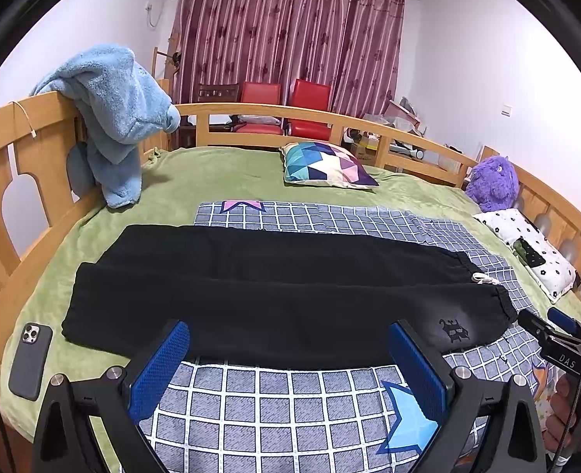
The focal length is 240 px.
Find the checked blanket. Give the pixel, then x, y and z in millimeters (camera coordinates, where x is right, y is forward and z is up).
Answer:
(277, 419), at (-15, 221, -213)

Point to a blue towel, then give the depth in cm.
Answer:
[114, 112], 40.3 cm

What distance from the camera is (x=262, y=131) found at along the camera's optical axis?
166.9 centimetres

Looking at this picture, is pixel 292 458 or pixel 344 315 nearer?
pixel 292 458

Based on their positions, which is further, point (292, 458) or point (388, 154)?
point (388, 154)

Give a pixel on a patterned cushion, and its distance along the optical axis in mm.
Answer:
[327, 166], 859 mm

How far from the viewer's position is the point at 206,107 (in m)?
0.94

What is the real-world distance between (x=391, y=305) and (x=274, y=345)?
202 mm

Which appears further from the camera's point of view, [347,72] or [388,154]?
[347,72]

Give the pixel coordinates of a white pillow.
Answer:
[536,245]

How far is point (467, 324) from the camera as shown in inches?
13.77

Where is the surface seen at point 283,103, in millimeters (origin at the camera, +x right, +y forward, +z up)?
(-62, 2048, 1283)

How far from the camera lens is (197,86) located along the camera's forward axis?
1887mm

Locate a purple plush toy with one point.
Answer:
(494, 183)

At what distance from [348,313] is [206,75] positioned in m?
2.43

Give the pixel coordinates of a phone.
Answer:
(30, 360)

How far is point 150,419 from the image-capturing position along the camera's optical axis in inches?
7.17

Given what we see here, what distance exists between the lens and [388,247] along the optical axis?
1.813 feet

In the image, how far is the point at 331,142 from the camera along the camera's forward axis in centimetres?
110.7

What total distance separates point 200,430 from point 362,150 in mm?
2000

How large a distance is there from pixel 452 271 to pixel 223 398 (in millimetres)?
571

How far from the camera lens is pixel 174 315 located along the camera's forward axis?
12.15 inches

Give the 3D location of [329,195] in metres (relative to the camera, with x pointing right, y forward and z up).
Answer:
(0.131, 0.804, 0.140)
